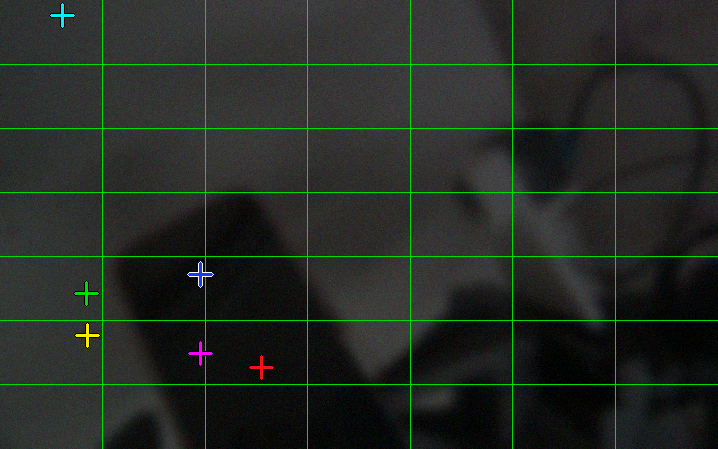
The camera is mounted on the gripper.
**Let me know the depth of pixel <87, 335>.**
205 mm or so.

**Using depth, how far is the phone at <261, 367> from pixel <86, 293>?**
121 mm or so.

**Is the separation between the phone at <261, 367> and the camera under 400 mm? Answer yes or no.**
Yes

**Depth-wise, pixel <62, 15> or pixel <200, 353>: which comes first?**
Pixel <200, 353> is nearer.

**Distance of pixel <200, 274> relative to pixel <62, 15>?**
Roughly 184 mm.

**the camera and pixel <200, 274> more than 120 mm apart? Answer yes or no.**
Yes

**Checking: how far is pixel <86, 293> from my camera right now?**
207 mm from the camera.

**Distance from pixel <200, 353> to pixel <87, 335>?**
Roughly 94 mm.

